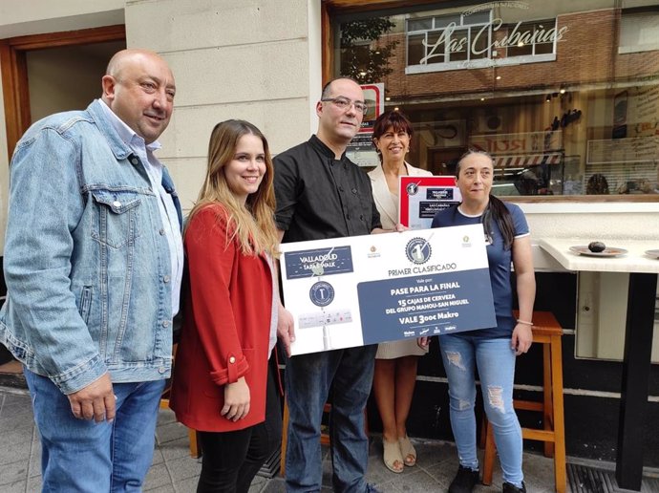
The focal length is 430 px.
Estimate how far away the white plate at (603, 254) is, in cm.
221.7
